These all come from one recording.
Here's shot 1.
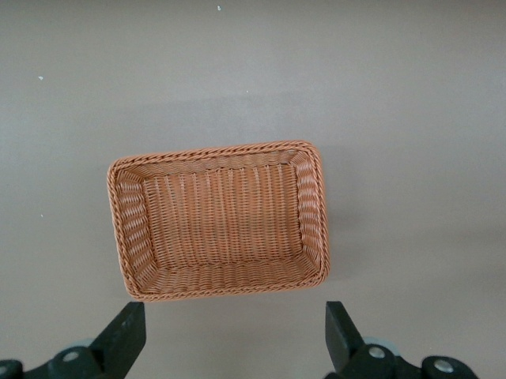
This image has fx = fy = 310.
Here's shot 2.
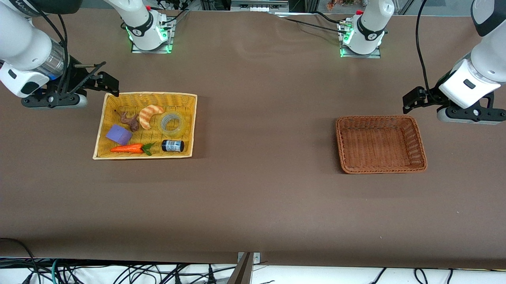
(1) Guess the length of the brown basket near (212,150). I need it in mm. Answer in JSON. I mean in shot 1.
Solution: {"answer_mm": 343}
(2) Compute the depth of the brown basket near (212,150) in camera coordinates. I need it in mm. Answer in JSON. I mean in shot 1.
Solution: {"answer_mm": 482}
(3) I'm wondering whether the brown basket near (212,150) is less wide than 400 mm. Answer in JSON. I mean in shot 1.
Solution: {"answer": true}
